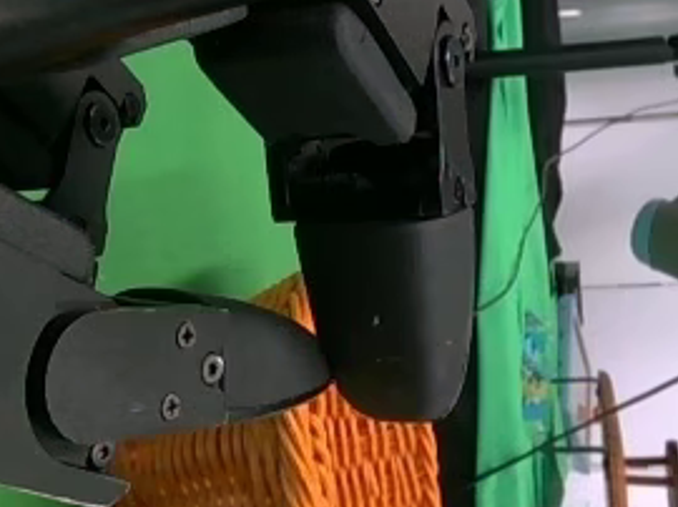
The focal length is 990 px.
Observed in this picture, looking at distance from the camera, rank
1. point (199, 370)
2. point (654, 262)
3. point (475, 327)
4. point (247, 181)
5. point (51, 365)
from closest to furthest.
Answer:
point (51, 365)
point (199, 370)
point (247, 181)
point (475, 327)
point (654, 262)

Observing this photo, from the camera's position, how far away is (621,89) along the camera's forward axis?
2.003 metres

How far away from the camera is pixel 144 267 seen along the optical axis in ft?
1.234

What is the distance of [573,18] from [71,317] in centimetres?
171.3

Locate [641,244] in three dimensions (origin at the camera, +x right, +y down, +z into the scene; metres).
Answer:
(0.500, -0.015, 1.633)

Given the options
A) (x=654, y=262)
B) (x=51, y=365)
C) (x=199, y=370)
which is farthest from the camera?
(x=654, y=262)

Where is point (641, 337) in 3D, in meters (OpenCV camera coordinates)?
(0.673, 0.187, 2.201)

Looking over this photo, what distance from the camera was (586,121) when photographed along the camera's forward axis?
6.699ft

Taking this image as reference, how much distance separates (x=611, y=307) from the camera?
219.2cm

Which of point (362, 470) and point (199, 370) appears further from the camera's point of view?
point (362, 470)

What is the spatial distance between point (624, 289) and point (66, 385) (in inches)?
85.62

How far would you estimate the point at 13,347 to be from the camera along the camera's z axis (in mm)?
94

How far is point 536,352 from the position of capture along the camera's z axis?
3.499 feet

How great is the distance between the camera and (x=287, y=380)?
0.142 metres

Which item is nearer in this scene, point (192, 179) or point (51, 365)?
point (51, 365)

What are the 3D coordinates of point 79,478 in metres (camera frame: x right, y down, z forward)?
(-0.028, 0.024, 0.104)

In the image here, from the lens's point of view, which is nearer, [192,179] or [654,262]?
[192,179]

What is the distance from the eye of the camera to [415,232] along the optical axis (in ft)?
0.461

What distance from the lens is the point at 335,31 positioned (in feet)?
0.362

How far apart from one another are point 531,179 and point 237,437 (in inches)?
31.66

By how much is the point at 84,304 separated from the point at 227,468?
0.203 m

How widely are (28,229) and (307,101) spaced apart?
0.040m

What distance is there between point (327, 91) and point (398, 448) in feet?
1.176
